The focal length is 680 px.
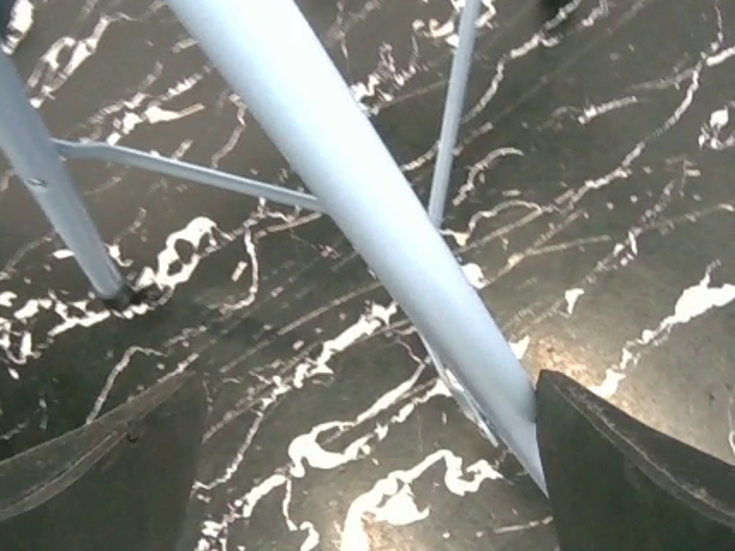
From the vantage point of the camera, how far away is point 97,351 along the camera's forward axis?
0.356 m

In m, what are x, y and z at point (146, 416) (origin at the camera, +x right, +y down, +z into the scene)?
(-0.037, 0.024, 0.113)

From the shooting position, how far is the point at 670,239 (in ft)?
0.958

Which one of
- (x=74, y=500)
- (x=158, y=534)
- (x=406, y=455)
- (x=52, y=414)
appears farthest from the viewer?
(x=52, y=414)

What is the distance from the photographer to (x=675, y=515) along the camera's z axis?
79 mm

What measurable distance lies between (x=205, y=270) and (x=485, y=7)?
19.8cm

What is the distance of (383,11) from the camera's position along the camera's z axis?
1.202 feet

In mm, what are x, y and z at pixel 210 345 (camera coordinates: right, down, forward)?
(-79, 36, 339)

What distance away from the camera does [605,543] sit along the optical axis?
104 mm

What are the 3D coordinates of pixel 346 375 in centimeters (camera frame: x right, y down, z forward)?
(-1.0, 4.7, 31.5)

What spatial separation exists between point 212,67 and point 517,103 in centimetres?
17.5

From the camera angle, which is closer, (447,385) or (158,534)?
(158,534)

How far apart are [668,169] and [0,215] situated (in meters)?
0.367

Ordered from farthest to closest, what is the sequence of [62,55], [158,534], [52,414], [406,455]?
[62,55], [52,414], [406,455], [158,534]

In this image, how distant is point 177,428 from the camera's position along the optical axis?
0.129 metres

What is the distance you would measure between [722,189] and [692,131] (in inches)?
1.20

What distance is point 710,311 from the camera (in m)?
0.279

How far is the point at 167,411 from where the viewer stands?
12.3 cm

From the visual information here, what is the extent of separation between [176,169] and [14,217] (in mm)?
108

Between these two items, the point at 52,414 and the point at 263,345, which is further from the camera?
the point at 52,414

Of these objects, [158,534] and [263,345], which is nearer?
[158,534]

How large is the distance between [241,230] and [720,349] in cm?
23.2

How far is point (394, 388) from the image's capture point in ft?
1.007
